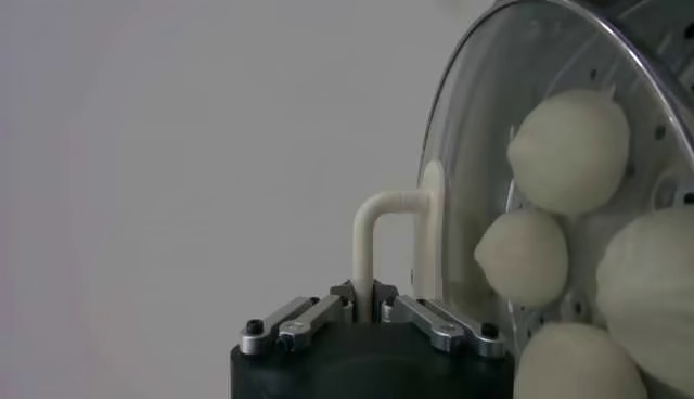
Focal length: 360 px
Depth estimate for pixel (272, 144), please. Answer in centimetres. 52.9
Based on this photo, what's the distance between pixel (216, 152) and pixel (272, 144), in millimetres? 84
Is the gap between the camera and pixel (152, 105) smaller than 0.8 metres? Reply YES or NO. YES
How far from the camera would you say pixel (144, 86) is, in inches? 20.6
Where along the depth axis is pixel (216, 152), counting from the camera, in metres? 0.526
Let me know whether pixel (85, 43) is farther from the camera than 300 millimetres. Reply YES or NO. YES
